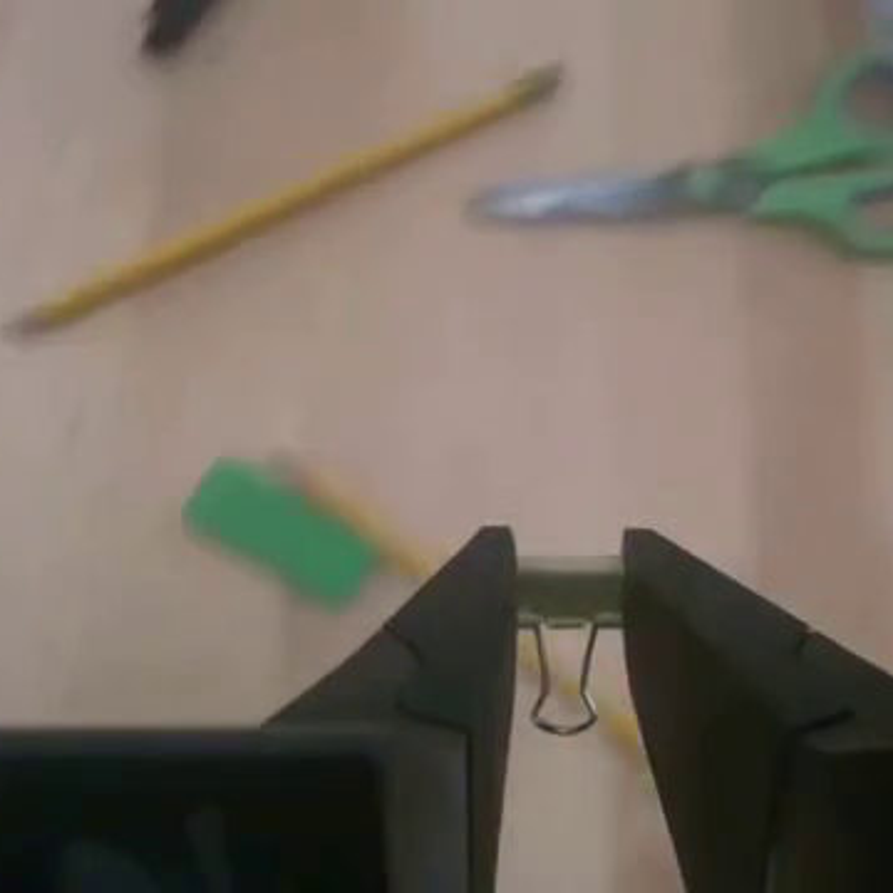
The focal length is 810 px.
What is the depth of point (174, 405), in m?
0.21
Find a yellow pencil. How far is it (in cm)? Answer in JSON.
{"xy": [532, 88], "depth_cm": 26.3}
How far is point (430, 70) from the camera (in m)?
0.26
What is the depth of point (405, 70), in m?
0.26
